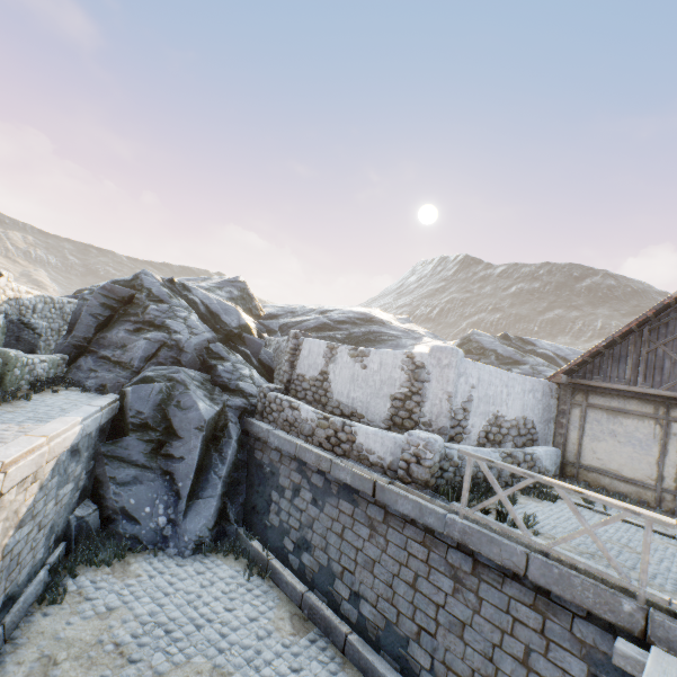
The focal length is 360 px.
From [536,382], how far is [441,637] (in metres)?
7.23

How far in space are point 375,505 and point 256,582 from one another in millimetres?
3788

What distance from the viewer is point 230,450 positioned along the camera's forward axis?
1113 cm

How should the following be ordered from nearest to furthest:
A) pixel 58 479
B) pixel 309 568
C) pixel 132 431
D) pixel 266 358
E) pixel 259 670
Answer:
pixel 259 670 → pixel 58 479 → pixel 309 568 → pixel 132 431 → pixel 266 358

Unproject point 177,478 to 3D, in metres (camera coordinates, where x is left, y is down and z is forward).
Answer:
(4.60, 4.01, 10.39)

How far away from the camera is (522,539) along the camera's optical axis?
5763 millimetres

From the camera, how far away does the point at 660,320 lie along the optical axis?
9.42 metres

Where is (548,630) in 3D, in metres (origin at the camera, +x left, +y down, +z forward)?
(-3.10, 4.32, 5.37)

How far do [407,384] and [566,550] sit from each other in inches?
177

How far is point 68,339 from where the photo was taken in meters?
13.4

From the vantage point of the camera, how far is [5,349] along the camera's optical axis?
9.38 meters

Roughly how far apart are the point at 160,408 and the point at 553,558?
1035cm

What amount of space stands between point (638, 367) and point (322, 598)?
9856 mm

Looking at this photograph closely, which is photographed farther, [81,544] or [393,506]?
[81,544]

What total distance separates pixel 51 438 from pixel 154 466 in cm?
405

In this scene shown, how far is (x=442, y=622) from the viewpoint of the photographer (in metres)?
6.35

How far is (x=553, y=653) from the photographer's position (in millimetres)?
5236

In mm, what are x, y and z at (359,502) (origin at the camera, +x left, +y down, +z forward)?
(-495, 3781, 8303)

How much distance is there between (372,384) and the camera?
10161 mm

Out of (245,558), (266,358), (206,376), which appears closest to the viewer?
(245,558)

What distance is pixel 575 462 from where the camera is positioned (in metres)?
10.5

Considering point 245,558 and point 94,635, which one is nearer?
point 94,635

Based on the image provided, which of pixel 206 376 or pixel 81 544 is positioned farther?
pixel 206 376
